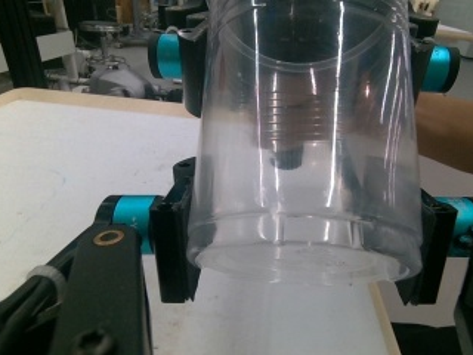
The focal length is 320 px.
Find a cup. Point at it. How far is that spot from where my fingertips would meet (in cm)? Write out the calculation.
Where the fingertips would meet: pixel (286, 198), depth ≈ 11.4 cm
Cup: pixel (303, 141), depth ≈ 7.4 cm
Ahead = object depth - fingertip depth = 7.4 - 11.4 = -4.0 cm
Right of the fingertips ≈ 0.1 cm
Down from the fingertips ≈ -1.6 cm
Straight-line distance = √(ahead² + right² + down²) = √((-4.0)² + 0.1² + (-1.6)²) = 4.3 cm
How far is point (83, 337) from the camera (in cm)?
4.8
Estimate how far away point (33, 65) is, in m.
1.149
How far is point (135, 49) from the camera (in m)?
3.560
